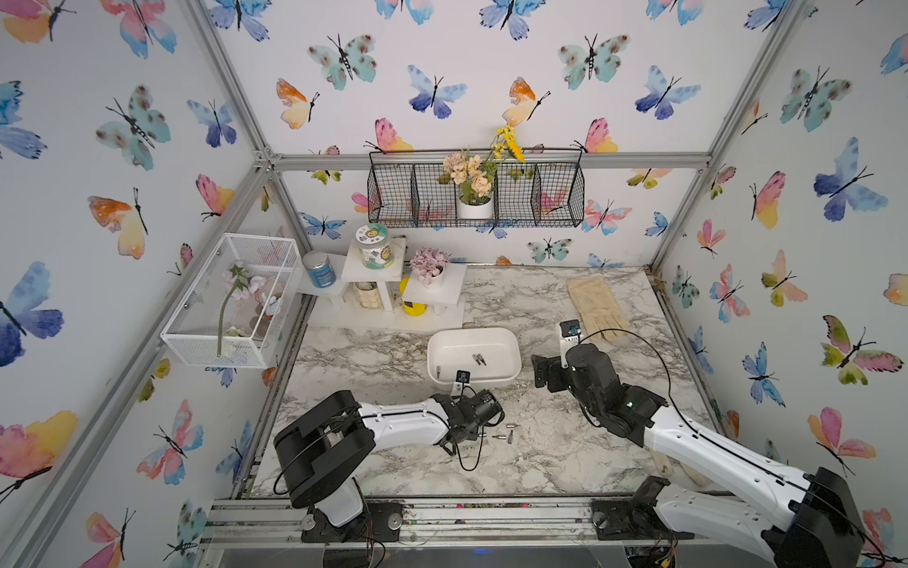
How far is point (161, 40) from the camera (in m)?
0.658
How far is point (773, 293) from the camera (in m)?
0.780
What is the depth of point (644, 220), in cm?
113.0
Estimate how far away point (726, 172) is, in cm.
92.9
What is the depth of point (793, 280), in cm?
73.6
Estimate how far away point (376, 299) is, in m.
1.067
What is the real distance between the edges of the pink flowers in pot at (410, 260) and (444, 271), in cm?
8.8
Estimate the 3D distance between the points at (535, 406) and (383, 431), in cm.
53.2
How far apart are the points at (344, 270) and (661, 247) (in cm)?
101.0
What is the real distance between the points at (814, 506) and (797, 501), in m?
0.077
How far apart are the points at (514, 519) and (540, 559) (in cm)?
8.4
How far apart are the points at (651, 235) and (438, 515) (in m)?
1.025
